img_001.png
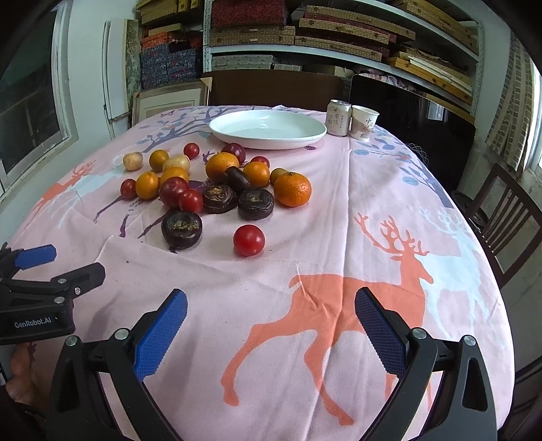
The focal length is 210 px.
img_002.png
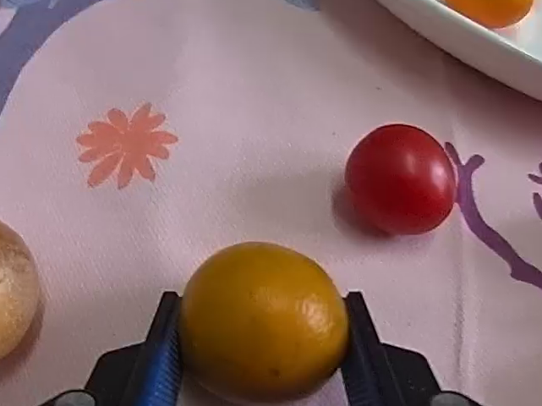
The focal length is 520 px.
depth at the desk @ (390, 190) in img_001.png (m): 0.29
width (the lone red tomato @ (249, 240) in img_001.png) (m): 0.03
